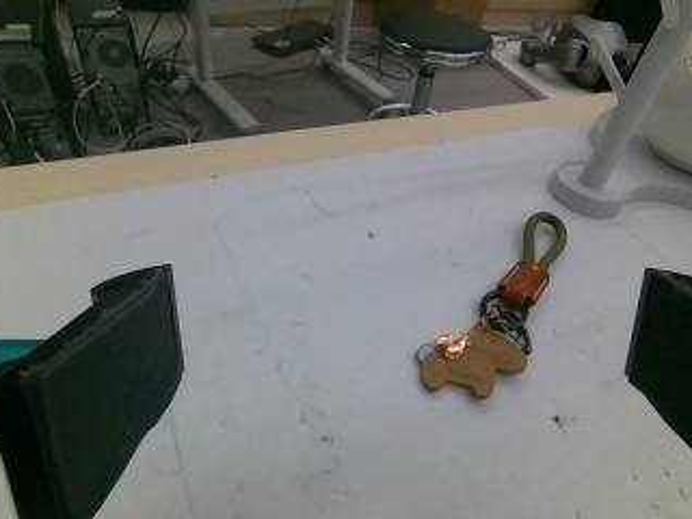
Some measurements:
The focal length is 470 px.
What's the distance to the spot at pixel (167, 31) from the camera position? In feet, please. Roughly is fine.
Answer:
The distance between the lens and the spot at pixel (167, 31) is 6ft.
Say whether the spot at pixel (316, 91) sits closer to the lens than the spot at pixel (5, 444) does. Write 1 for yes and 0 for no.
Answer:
0
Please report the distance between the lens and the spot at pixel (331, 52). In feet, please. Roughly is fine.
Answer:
Measured from the camera, the spot at pixel (331, 52) is 7ft away.
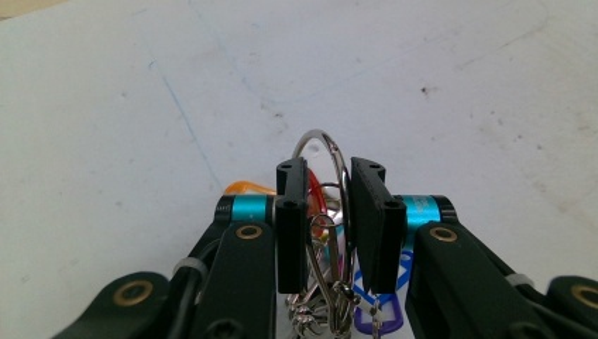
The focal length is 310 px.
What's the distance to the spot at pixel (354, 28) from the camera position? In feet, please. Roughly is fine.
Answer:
The distance between the lens and the spot at pixel (354, 28) is 1ft.
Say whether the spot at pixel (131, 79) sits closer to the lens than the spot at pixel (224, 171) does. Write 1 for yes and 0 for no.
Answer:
0
